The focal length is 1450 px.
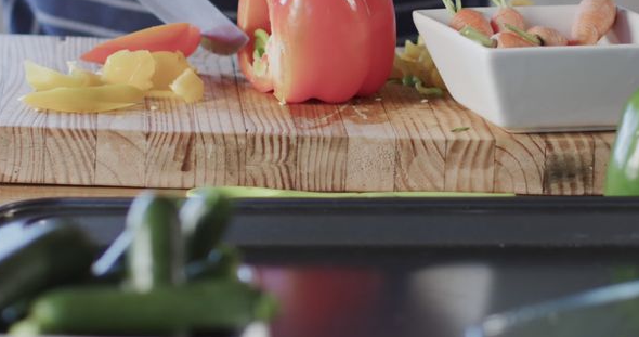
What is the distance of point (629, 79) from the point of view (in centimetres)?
126

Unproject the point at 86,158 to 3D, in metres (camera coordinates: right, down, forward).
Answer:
(-0.20, -0.01, 1.27)

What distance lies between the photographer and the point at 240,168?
1.26 m

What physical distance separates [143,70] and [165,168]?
0.42ft

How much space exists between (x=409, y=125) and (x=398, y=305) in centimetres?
42

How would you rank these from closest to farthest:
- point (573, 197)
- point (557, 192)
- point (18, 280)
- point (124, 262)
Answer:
point (18, 280), point (124, 262), point (573, 197), point (557, 192)

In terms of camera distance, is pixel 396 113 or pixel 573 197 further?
pixel 396 113

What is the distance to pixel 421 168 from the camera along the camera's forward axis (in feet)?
4.14

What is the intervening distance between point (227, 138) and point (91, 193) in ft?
0.42

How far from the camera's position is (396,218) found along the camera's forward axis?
1.02 metres

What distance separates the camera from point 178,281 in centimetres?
73

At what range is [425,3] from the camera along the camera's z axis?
6.24 feet

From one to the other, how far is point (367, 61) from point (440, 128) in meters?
0.13

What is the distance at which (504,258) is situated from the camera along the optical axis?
98 cm

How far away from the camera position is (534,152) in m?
1.26

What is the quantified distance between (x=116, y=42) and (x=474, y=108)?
0.40 meters

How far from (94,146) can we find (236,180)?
126 millimetres

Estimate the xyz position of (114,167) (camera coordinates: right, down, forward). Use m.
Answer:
(-0.18, 0.00, 1.27)

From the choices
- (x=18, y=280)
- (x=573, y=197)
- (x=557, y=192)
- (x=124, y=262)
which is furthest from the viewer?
(x=557, y=192)

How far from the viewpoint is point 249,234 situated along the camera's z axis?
3.27 ft

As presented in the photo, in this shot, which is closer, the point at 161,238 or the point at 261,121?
the point at 161,238

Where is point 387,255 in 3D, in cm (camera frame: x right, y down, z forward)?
(5, 6, 98)

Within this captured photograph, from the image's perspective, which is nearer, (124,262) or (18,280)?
(18,280)
